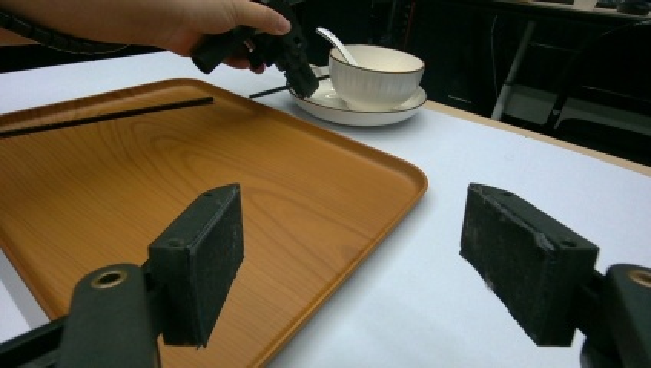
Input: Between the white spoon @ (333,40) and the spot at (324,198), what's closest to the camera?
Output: The spot at (324,198).
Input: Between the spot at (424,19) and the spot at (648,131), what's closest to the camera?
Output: The spot at (648,131).
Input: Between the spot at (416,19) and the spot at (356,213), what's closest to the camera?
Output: The spot at (356,213).
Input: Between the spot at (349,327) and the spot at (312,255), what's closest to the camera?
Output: The spot at (349,327).
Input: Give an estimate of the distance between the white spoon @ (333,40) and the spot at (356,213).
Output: 256 mm.
